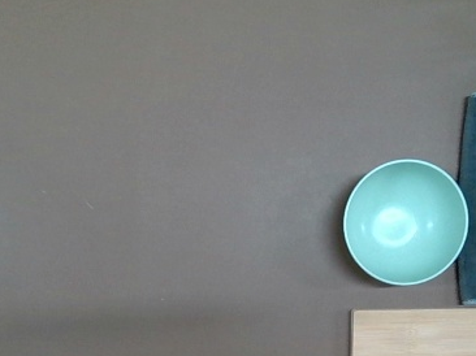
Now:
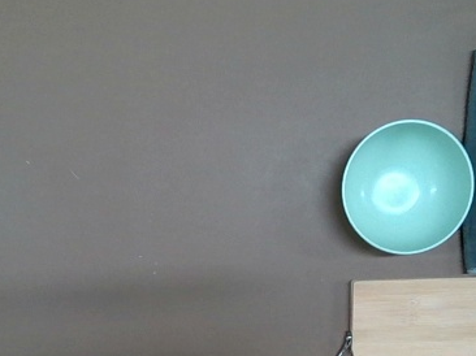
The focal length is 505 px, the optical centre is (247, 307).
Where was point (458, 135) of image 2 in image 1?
[453, 174]
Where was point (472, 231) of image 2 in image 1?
[467, 265]
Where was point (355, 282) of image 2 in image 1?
[355, 311]
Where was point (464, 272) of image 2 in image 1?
[460, 303]
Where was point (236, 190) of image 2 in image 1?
[242, 222]
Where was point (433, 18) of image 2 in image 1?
[429, 67]
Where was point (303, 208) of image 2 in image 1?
[306, 240]
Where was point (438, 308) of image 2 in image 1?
[435, 337]
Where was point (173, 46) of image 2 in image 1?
[186, 87]
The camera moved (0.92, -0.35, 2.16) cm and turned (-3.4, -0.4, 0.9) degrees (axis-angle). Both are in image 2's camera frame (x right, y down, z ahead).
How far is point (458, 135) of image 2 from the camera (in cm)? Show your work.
Same point in image 1: (453, 174)
Lens distortion: small
With the camera's turn undone = (453, 174) rotated by (3.4, 0.4, -0.9) degrees = (458, 138)
Shift in y = 138 - 135 = 3 px, too small to triangulate
Depth ≈ 54.8 cm
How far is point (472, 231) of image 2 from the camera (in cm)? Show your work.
Same point in image 1: (467, 265)
Lens distortion: small
With the camera's turn undone = (467, 265) rotated by (3.4, 0.4, -0.9) degrees = (472, 231)
Shift in x = 472 - 472 = 0 px, too small to triangulate
Depth ≈ 56.0 cm
